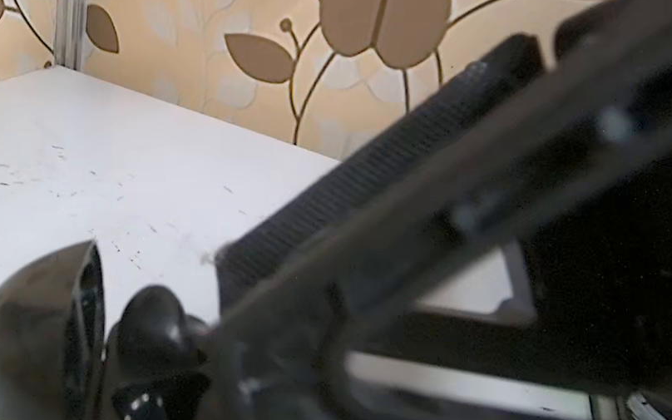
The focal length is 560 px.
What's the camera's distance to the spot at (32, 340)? 0.080 m.
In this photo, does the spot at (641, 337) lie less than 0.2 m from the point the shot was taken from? Yes.
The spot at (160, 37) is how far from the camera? 0.795 m.
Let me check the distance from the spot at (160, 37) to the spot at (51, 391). 0.797 m.
